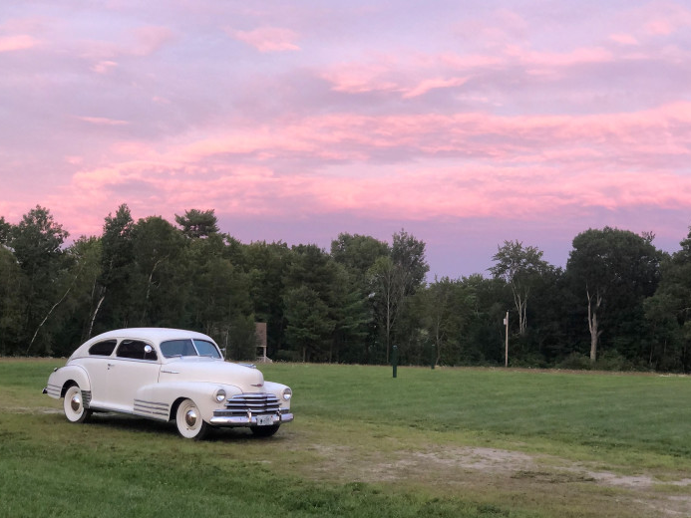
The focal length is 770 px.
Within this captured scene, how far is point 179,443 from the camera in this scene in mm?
13196

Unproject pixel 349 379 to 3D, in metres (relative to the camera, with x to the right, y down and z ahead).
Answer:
(0.16, 4.85, 31.08)

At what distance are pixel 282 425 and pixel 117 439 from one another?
3915 millimetres

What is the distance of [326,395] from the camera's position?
2392 cm

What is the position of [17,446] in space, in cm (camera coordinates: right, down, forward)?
(-508, 291, 1201)

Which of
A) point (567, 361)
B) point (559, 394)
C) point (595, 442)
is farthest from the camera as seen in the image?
point (567, 361)

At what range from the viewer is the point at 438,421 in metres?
18.1

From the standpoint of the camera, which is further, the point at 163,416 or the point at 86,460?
the point at 163,416

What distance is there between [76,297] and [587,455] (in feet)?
231

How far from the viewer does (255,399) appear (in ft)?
46.0

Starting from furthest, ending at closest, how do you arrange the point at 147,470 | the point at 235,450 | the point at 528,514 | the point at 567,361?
1. the point at 567,361
2. the point at 235,450
3. the point at 147,470
4. the point at 528,514

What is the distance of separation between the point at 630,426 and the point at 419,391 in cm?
919

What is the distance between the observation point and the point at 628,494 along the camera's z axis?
9862mm

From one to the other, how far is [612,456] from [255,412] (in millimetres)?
6337

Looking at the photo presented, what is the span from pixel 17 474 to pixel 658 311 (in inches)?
2503

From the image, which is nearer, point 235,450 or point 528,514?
point 528,514

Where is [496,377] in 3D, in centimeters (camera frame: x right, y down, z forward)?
(665, 522, 3388)

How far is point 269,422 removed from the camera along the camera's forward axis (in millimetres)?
13981

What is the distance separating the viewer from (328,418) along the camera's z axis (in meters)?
18.3

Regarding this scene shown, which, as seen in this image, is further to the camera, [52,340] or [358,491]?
[52,340]

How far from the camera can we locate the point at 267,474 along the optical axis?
10.6 meters

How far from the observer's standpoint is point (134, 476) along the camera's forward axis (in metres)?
10.1

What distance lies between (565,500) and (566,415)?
10.3 metres
